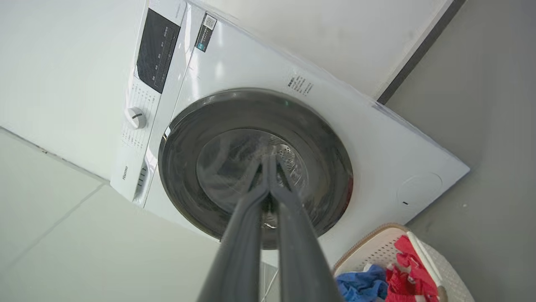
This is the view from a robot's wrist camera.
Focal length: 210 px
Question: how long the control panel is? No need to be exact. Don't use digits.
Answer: fifteen centimetres

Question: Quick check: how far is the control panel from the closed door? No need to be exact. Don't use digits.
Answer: forty-five centimetres

